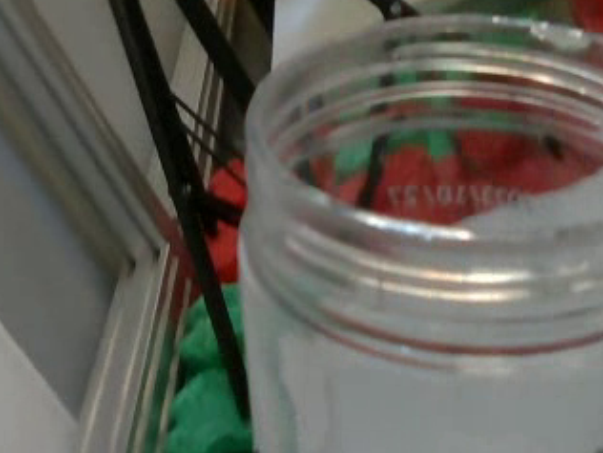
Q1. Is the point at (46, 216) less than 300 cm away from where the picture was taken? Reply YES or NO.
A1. YES

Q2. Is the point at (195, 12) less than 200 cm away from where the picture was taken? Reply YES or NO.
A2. YES

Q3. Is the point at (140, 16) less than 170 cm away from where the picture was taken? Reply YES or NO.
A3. YES

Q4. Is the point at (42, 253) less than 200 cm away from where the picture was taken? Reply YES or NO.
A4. YES

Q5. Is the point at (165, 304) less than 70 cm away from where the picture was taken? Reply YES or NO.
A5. NO

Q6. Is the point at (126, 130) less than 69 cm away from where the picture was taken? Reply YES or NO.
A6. NO

